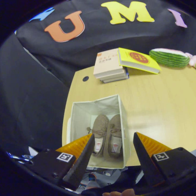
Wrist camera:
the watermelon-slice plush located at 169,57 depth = 34cm.
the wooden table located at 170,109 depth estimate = 30cm.
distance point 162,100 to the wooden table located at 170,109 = 7cm.
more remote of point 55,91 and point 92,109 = Point 55,91.
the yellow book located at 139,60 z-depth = 41cm.
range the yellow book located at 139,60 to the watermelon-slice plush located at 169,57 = 21cm.
